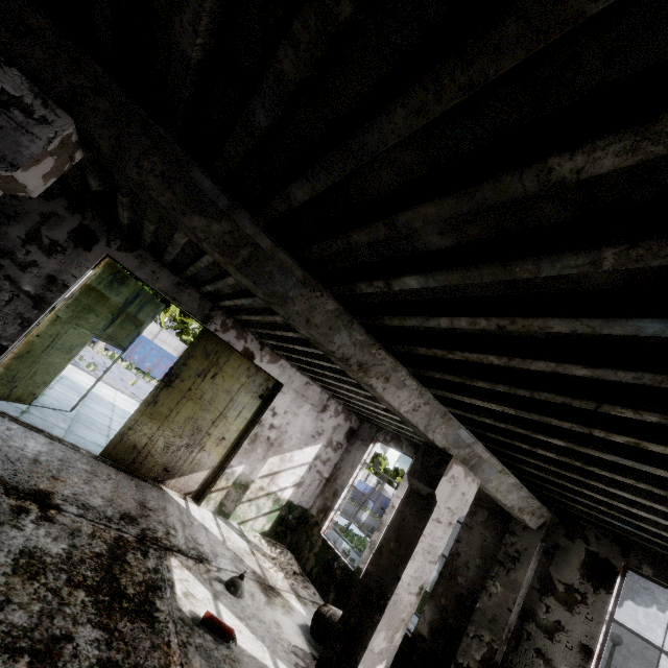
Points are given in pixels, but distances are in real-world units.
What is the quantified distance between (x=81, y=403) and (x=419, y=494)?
11348mm

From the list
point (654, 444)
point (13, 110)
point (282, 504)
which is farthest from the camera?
point (282, 504)

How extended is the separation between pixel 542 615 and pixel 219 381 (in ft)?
27.3

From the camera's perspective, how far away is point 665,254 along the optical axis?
141 cm

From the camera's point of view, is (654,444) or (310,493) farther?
(310,493)

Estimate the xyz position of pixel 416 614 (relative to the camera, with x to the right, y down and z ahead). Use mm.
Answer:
(3065, 10351, 12336)

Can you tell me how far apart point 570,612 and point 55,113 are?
28.7 feet

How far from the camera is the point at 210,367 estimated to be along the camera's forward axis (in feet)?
30.0

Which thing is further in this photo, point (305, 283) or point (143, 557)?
point (143, 557)

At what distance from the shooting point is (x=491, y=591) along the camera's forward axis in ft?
19.6

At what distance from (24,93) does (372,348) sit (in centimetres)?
339

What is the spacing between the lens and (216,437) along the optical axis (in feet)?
30.6

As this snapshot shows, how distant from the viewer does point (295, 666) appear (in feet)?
17.7

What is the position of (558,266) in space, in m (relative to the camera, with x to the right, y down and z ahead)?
(1.19, -0.36, 1.76)

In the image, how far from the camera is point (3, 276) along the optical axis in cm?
671

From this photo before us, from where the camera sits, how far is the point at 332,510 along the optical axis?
995 cm

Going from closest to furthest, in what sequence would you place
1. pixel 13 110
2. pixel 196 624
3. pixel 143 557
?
pixel 13 110
pixel 196 624
pixel 143 557

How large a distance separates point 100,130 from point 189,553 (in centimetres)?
715

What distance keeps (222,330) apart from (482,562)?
787 cm

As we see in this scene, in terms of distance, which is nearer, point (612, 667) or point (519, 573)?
point (519, 573)

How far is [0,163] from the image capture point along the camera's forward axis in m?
2.14

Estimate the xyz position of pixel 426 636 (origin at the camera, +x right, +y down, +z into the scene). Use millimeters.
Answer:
(1779, 5820, 6434)

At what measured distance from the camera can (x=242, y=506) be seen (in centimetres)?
952
